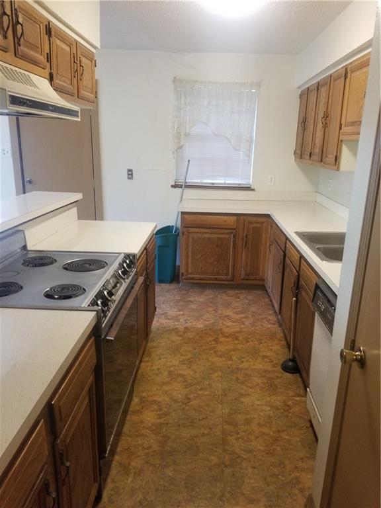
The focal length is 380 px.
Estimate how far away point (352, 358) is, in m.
1.099
